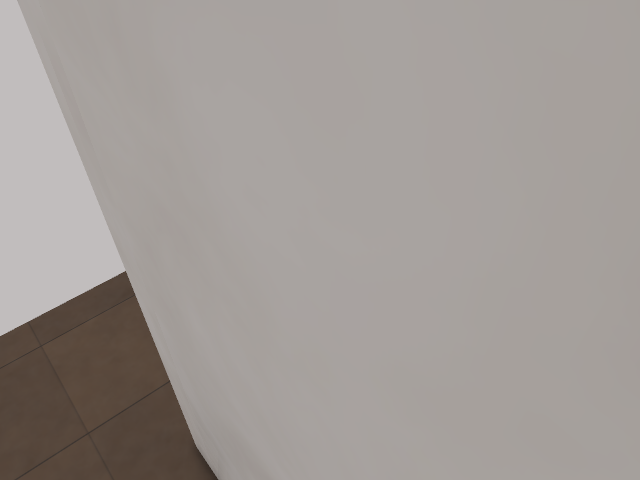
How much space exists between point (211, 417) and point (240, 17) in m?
0.82

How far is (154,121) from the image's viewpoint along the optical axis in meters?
0.42

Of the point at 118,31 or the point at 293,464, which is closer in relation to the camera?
the point at 118,31

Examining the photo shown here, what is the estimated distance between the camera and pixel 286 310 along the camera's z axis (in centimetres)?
38.1

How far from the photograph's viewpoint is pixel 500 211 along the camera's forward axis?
0.17m

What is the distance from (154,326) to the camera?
0.98 m

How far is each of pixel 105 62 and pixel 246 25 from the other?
0.25m

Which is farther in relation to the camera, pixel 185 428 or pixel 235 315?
pixel 185 428

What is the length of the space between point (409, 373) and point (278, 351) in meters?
0.18

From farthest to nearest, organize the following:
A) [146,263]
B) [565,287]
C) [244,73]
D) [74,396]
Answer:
1. [74,396]
2. [146,263]
3. [244,73]
4. [565,287]

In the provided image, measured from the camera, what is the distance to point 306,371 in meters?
0.41

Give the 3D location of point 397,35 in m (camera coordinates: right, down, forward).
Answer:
(0.025, -0.066, 0.175)

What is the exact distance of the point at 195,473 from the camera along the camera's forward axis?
139.9 cm

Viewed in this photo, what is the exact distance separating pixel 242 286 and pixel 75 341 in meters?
1.45

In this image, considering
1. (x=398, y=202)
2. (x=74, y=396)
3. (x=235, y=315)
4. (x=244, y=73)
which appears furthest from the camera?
(x=74, y=396)

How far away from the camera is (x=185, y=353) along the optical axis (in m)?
0.84

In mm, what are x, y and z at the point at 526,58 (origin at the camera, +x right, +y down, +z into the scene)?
(54, -48, 142)

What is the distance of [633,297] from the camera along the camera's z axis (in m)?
0.15

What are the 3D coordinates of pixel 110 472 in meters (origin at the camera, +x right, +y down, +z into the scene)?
(-0.541, 0.601, 1.402)

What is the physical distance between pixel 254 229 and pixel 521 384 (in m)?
0.20

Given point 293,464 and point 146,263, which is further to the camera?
point 146,263

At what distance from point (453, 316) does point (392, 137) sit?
0.08m

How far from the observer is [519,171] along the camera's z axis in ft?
0.53
